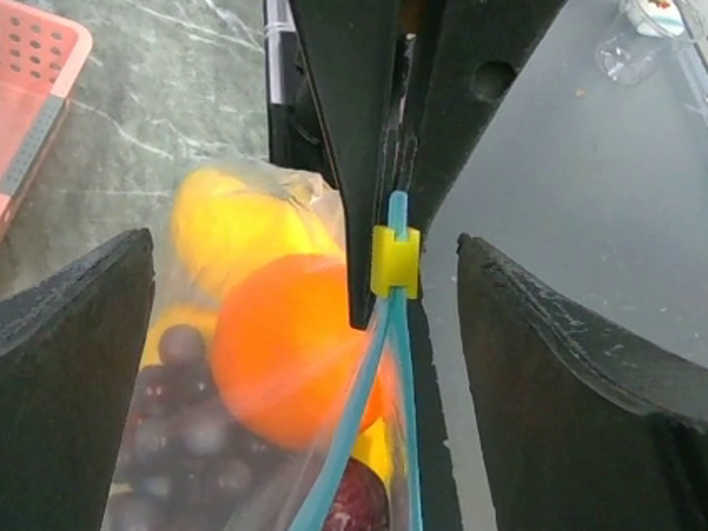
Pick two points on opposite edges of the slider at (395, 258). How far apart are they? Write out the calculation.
Physical span ≈ 1.3 cm
Edges: (394, 287), (398, 227)
Apparent span = √((398 - 394)² + (287 - 227)²) = 60 px
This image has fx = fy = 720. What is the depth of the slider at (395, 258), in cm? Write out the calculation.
Depth = focal length · physical span / apparent span = 720 · 1.3 / 60 = 15.6 cm
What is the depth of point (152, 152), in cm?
56.1
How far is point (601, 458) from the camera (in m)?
0.069
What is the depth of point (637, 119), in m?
0.770
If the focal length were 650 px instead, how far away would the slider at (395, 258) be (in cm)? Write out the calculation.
Depth = focal length · physical span / apparent span = 650 · 1.3 / 60 = 14.1 cm
